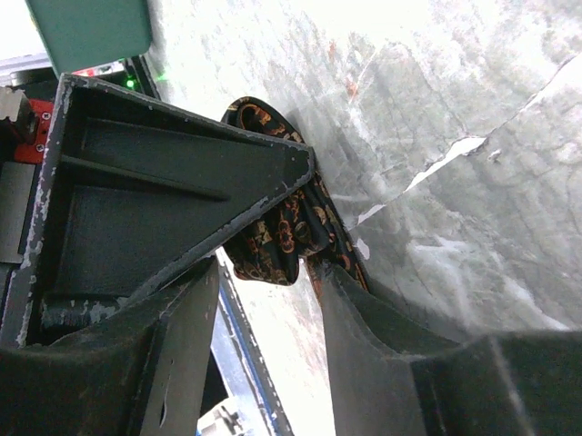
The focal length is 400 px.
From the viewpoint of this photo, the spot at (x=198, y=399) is 11.8 centimeters away.
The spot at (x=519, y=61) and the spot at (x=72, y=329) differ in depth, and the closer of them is the spot at (x=519, y=61).
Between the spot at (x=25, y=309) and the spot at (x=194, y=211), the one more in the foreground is the spot at (x=25, y=309).
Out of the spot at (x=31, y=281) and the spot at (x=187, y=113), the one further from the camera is the spot at (x=187, y=113).
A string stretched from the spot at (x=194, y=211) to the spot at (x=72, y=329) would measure 4.6 centimeters.
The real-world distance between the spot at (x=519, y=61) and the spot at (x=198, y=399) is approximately 11.7 centimeters.
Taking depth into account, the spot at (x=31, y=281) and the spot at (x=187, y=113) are 6.3 centimeters apart.
